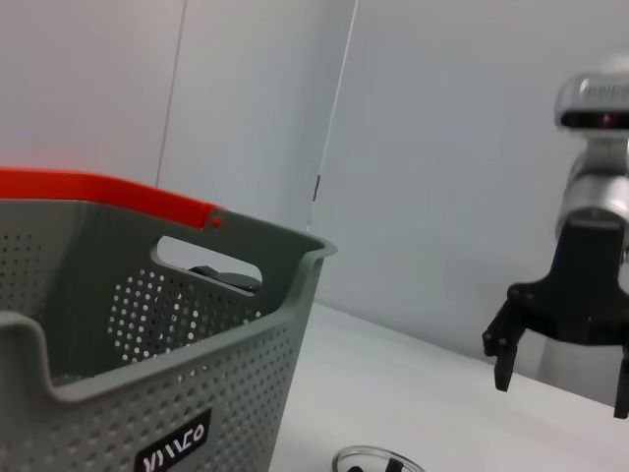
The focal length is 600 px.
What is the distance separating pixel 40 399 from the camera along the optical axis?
0.22m

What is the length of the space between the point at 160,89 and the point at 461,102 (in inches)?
18.29

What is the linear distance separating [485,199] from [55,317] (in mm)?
601

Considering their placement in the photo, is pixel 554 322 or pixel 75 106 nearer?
pixel 554 322

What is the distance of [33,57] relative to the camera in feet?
1.52

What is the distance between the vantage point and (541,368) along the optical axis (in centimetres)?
86.8

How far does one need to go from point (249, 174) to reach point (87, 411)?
1.819 feet

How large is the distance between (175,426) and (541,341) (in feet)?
2.28

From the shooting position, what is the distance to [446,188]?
89.0 centimetres

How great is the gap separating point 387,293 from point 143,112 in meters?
0.50

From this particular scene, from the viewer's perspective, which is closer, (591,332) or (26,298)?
(591,332)

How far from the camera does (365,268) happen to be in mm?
947

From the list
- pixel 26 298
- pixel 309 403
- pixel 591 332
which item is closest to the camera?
pixel 591 332

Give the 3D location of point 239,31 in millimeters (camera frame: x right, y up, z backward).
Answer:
(-77, 233, -676)

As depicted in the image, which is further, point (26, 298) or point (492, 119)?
point (492, 119)

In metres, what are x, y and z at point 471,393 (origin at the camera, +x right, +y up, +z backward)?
(0.199, -0.189, -0.737)

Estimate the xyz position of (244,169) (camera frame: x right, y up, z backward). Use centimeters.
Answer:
(-8.1, 8.9, -76.1)

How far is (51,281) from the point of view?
1.708ft

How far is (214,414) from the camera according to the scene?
0.33 metres

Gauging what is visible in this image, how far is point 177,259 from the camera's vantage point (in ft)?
2.34

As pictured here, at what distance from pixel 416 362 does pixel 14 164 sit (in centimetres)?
54.7

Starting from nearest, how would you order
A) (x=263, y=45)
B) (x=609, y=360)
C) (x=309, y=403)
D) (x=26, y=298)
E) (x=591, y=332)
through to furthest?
(x=591, y=332) → (x=26, y=298) → (x=309, y=403) → (x=263, y=45) → (x=609, y=360)

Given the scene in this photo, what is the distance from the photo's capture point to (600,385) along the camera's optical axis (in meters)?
0.84
